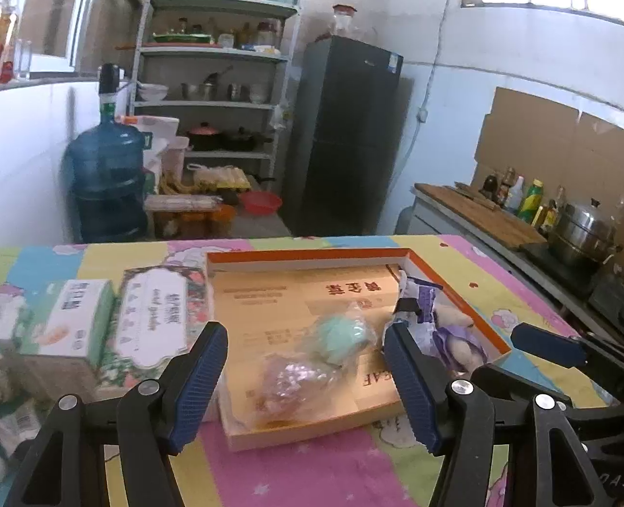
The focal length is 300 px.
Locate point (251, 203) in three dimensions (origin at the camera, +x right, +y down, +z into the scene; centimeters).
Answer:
(-25.8, -21.3, 125.5)

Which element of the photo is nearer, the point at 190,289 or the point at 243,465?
the point at 243,465

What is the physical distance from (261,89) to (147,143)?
1.17 m

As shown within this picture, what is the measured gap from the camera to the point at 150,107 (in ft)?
5.28

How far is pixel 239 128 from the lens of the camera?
1953mm

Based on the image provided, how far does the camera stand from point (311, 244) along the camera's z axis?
0.48 meters

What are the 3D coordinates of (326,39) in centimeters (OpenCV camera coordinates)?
(9.6, -139.0, 159.0)

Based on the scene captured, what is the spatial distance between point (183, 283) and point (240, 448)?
0.15 m

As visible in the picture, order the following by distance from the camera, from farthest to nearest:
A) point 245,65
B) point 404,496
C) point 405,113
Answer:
point 405,113 > point 245,65 > point 404,496

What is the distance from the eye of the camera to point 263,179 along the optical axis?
2.05 metres

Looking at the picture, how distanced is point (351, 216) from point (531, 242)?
1484mm

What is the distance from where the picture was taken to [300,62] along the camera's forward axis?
6.482 feet

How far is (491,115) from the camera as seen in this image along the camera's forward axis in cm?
136.3

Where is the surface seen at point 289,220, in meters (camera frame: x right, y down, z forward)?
(-0.170, -0.248, 2.267)

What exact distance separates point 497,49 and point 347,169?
1.36m

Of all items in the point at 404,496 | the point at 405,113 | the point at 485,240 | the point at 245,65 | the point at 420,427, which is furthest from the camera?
the point at 405,113

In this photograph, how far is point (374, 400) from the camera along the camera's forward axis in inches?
9.43

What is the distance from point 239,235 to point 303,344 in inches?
33.98

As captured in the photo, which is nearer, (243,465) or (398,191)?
(243,465)

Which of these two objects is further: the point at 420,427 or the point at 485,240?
the point at 485,240

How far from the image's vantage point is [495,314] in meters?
0.38

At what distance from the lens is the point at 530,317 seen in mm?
386

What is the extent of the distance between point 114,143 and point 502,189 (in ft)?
5.70
